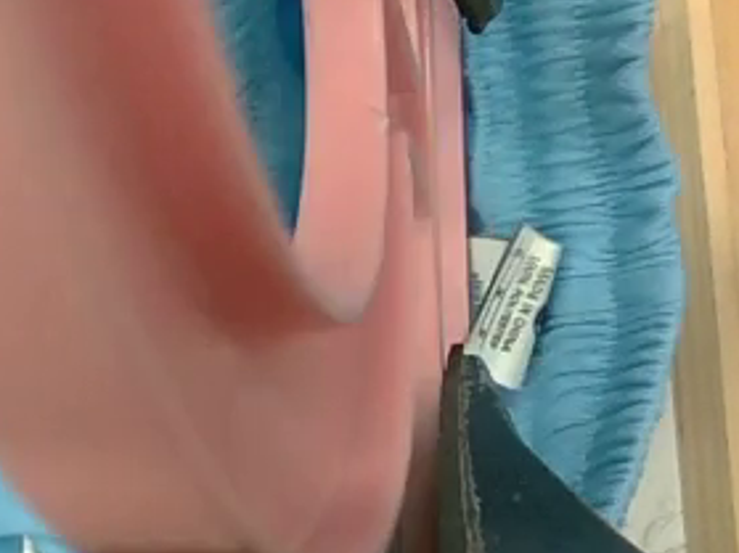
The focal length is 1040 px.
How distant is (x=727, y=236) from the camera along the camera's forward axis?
1.760 ft

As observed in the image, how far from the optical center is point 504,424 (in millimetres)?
115

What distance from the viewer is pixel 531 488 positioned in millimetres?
96

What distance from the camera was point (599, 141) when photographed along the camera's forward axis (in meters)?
0.20

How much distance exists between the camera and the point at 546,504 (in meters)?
0.09

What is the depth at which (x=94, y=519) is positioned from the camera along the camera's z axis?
56 mm

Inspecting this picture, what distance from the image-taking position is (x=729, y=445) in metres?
0.52

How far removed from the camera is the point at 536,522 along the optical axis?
0.09m

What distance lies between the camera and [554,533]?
8.5cm
